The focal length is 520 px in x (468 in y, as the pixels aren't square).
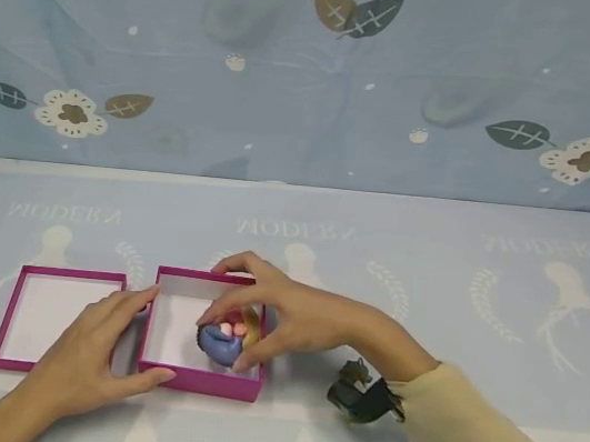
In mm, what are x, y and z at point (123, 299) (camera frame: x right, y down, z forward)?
(-167, 89, 511)

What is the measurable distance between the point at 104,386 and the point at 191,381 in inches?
3.26

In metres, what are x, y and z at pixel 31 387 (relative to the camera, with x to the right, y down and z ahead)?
(-0.225, 0.164, 0.440)

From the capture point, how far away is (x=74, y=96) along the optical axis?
0.601 metres

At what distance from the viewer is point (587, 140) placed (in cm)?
70.8

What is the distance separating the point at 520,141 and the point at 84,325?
0.555 m

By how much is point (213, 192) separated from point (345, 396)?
33.9cm

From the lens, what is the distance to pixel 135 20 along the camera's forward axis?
20.25 inches

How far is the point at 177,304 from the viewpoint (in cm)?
60.5

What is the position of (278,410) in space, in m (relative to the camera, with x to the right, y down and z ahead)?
(-0.021, 0.203, 0.560)

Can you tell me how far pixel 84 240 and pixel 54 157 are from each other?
0.156 metres

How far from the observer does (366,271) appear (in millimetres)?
686

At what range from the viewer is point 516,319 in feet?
2.264

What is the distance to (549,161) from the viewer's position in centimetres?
73.8

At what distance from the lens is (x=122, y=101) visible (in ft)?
2.011

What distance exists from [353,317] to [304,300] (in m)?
0.043

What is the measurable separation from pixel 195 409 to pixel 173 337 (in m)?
0.081

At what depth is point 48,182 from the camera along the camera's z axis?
2.228 ft
